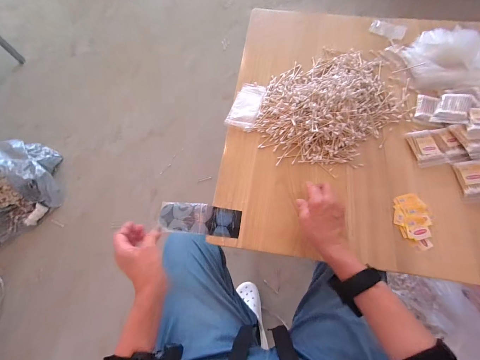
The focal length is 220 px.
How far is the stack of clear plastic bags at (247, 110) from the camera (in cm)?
57.5
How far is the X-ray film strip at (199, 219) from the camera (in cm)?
46.9
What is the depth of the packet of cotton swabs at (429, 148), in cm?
50.9
